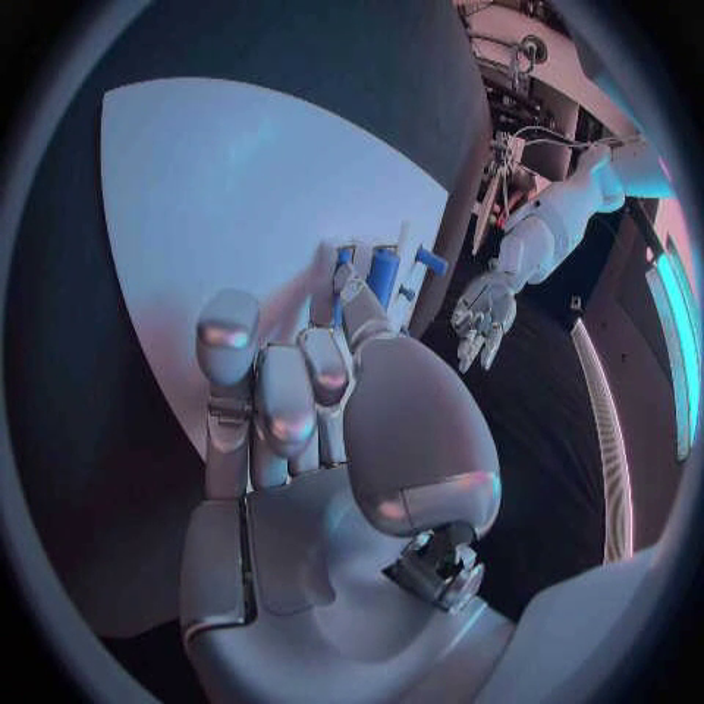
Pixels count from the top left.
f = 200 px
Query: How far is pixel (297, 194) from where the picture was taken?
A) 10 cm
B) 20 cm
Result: A
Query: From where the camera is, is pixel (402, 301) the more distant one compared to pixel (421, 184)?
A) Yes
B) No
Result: A
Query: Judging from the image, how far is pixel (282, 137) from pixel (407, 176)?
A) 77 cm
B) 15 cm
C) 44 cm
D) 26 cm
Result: B
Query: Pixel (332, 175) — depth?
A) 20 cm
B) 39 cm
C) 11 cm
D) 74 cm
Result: C
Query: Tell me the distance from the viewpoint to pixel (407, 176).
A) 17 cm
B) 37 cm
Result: A
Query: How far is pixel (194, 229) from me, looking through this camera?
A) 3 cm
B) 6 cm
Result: B
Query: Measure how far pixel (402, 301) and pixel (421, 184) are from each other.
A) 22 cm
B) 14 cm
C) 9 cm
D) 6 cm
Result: B
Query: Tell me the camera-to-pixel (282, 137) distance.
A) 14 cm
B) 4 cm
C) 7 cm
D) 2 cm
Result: C
